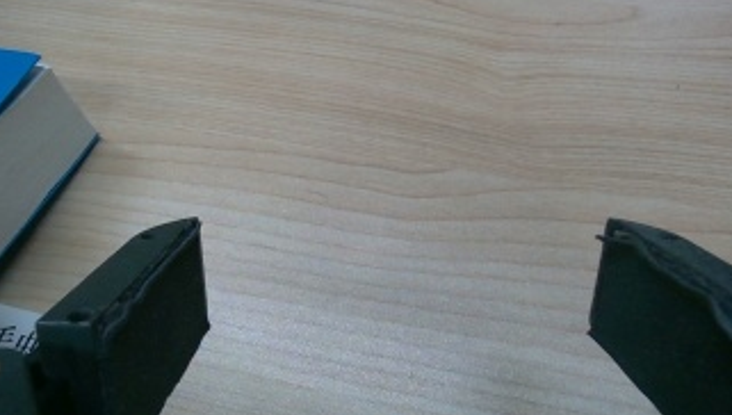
Which is closer to where the photo was taken from, pixel (236,3) or pixel (635,44)? pixel (635,44)
What is the distance between pixel (669,119) and pixel (641,375), measured point to point (cm)? 12.8
Estimate how far from the lens pixel (495,411) is. Report lengths in cm. 13.3
Pixel (491,347) or pixel (641,375), which one's closer? pixel (641,375)
Depth of pixel (669,119) from the viewer (cm)? 17.8
Is pixel (616,53) out past 9.7 cm from the camera? Yes or no? Yes
Please compute the straight-line distance between pixel (495,411) and pixel (236,3). Report lengths in cm. 20.3
